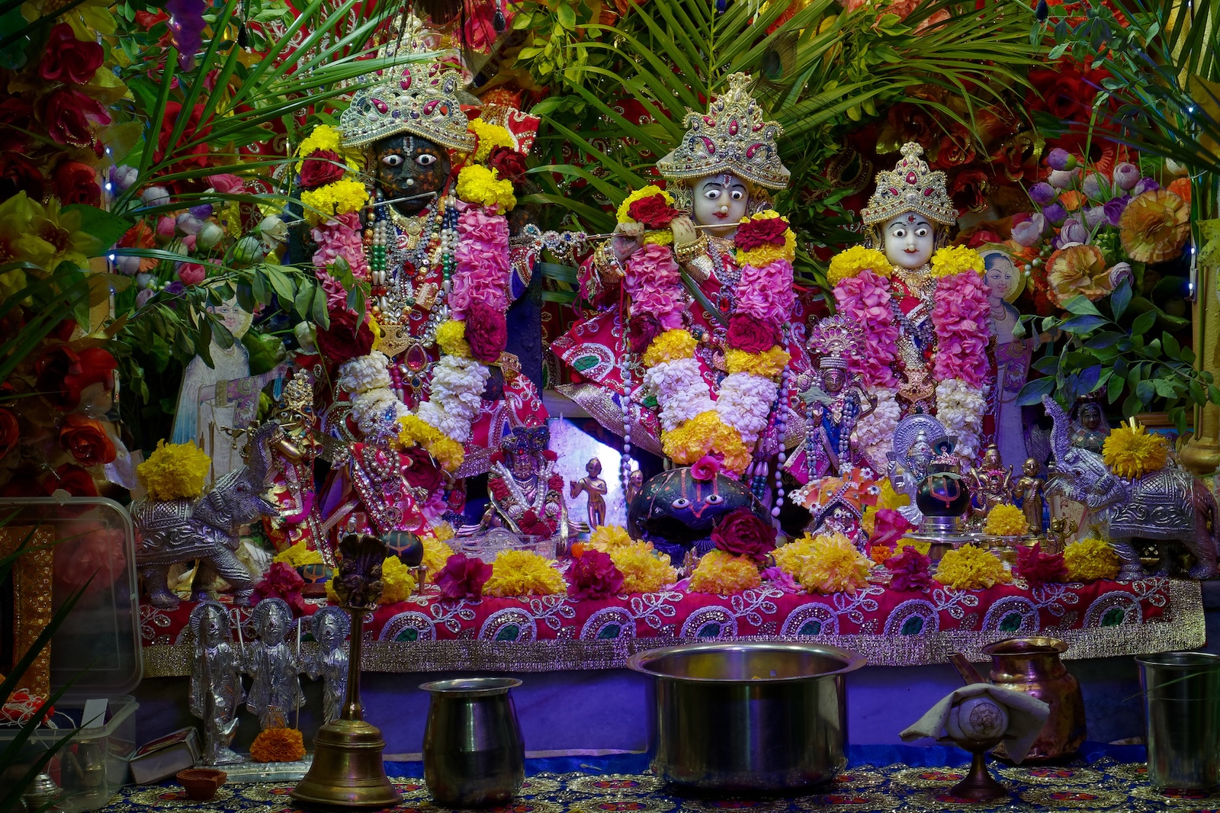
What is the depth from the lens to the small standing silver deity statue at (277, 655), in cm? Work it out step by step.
Edge pixels: (266, 598), (283, 726)
True size across the view: about 35.2 cm
Size in the image = sqrt((283 - 266)^2 + (726 - 598)^2) = 129 px
Focal length: about 1400 px
Depth = focal length * true size / size in the image = 1400 * 35.2 / 129 = 382.0 cm
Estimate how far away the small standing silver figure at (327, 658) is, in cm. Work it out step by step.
Edge pixels: (330, 606), (324, 722)
True size across the view: about 32.4 cm
Size in the image = sqrt((330 - 324)^2 + (722 - 606)^2) = 116 px
Depth = focal length * true size / size in the image = 1400 * 32.4 / 116 = 391.0 cm
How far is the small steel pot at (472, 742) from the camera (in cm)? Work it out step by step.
Edge pixels: (472, 677), (472, 806)
True size across the view: about 29.1 cm
Size in the image = 806 - 677 = 129 px
Depth = focal length * true size / size in the image = 1400 * 29.1 / 129 = 315.8 cm
